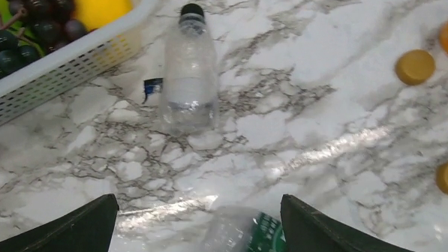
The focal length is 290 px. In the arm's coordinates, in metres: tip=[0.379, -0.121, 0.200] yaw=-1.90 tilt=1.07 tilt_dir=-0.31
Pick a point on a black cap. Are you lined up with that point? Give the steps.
Black cap: pixel (190, 7)
Where the gripper would land if lowered vertically: (208, 213)
Error right in the image ≈ -0.021 m
Error up in the image ≈ 0.232 m
Image right, in the arm's axes = (cos(yaw), sin(yaw)) = (cos(-1.90), sin(-1.90)) = (-0.323, -0.946)
Image up, in the arm's axes = (-sin(yaw), cos(yaw)) = (0.946, -0.323)
Move = error right × image right + error up × image up = -0.021 × (-0.323, -0.946) + 0.232 × (0.946, -0.323) = (0.226, -0.055) m
Target = tip + move = (0.379, -0.121) + (0.226, -0.055) = (0.605, -0.176) m
Distance to move = √(0.226² + (-0.055)²) = 0.233 m
Lined up (within 0.02 m)? 0.233 ≥ 0.02, so no
